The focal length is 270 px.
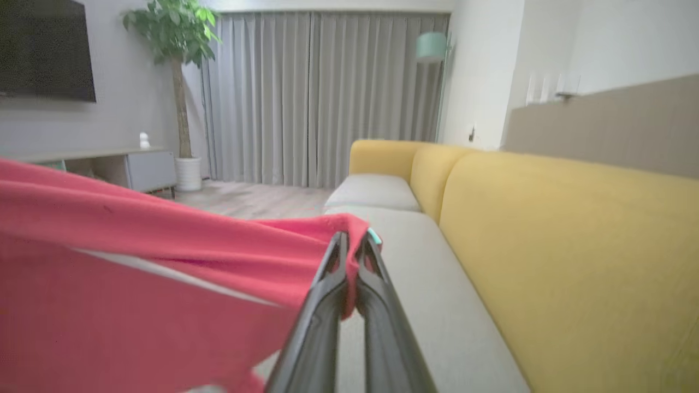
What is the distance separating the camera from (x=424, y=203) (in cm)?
158.7

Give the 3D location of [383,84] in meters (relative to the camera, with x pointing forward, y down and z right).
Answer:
(3.127, -1.558, 0.385)

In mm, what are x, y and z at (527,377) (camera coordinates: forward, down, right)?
(464, 283, 315)

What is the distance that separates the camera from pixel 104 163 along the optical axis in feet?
6.88

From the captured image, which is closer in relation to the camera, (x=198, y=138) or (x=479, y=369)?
(x=479, y=369)

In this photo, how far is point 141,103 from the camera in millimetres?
2479

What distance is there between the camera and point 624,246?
0.34 m

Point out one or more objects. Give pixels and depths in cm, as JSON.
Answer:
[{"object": "yellow backrest", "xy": [546, 246], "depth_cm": 48.5}]

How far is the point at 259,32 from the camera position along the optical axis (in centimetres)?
310.8

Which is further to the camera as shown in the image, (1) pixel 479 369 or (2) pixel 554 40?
(2) pixel 554 40

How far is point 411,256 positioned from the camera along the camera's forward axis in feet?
2.65

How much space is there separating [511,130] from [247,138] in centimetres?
307.1

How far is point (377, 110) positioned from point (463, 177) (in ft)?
8.00

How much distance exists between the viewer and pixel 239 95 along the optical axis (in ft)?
10.93

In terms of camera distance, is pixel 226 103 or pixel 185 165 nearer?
pixel 185 165

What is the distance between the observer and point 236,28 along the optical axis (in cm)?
312.1

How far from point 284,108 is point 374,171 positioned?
62.19 inches

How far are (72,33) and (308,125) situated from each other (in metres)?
2.15
